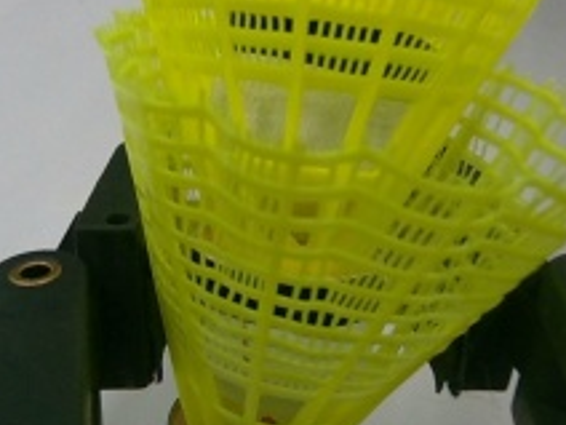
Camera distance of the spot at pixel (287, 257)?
That's 6.1 cm.

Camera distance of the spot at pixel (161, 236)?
That's 6.9 cm.

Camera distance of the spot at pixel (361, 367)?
That's 7.3 cm.

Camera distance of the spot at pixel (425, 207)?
That's 6.1 cm.

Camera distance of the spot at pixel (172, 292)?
That's 7.3 cm.

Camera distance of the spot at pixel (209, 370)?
That's 7.6 cm.

